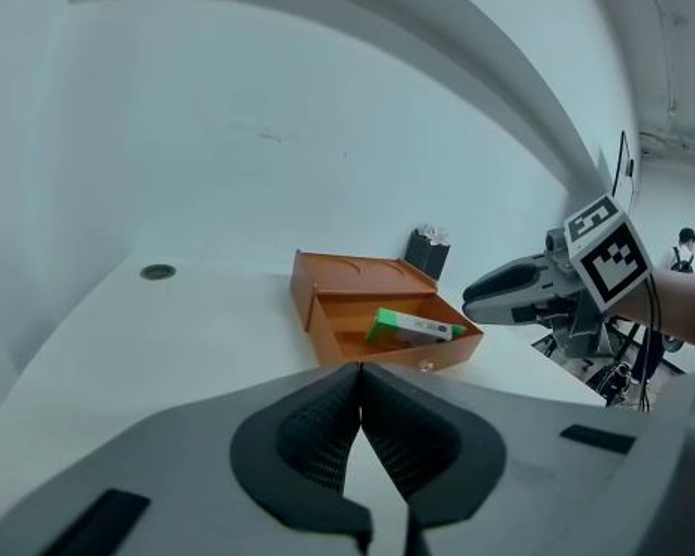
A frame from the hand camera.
Q: When you look at this picture and think about how far things are from the camera, which would you say is nearer, the surface at (x=381, y=441) or the surface at (x=268, y=144)?
A: surface at (x=381, y=441)
Q: Which one is more in the foreground, the surface at (x=486, y=248) or the surface at (x=224, y=136)?
A: surface at (x=224, y=136)
Q: What is the distance between the camera and the surface at (x=289, y=286)? I need it in millimetres. A rough figure will do. Digits only.
A: 446
Q: Estimate the distance that separates the surface at (x=268, y=144) and the surface at (x=381, y=441). I need it in millimetres. A rough figure will do. Digits only.
A: 483
Q: What distance separates the surface at (x=283, y=296) from the camera? I need it in millimetres. A rough figure will do. Digits only.
A: 410
